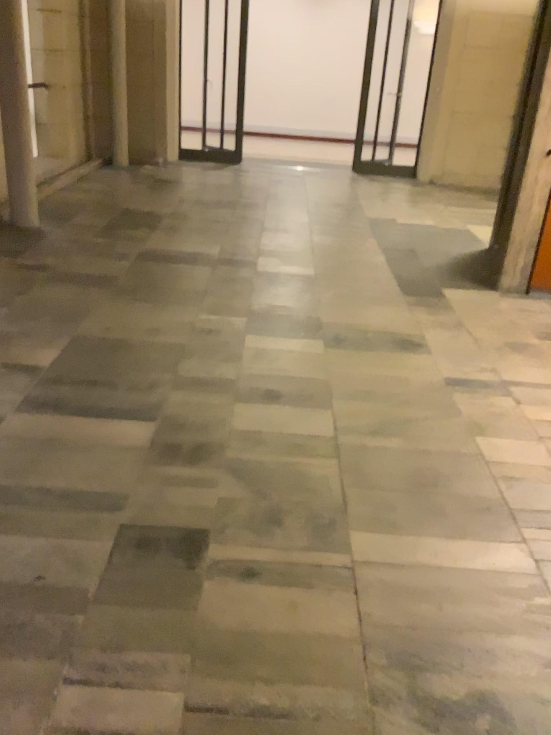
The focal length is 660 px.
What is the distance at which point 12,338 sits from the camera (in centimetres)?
338

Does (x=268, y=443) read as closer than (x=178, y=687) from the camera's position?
No

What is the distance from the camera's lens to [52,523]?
211 cm

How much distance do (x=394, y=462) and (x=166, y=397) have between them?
1.03 m

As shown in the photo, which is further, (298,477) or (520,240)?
(520,240)

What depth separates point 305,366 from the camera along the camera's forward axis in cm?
333

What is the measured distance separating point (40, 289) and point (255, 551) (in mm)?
2655

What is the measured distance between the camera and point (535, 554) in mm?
2130

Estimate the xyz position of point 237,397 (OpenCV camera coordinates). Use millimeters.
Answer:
(-172, 135, 2970)

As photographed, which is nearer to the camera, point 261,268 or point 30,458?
point 30,458

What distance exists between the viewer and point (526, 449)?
8.98ft

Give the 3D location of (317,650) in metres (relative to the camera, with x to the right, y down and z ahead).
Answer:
(0.11, 0.74, 1.74)

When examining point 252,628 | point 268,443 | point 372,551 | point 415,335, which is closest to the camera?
point 252,628

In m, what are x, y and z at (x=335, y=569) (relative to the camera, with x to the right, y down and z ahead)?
(0.18, 0.62, 2.01)

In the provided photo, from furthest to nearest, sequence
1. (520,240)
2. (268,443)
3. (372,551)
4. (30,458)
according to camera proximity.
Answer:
1. (520,240)
2. (268,443)
3. (30,458)
4. (372,551)

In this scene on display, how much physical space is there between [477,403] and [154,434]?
59.5 inches

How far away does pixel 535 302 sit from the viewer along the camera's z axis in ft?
14.9

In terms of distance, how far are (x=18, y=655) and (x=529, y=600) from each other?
1423mm

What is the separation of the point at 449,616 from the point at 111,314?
2583 mm

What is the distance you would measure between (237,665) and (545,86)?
4.09 meters

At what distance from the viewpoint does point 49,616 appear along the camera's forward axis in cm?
177

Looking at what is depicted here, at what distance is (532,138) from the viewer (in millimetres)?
4451

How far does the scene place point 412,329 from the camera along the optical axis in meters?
3.92
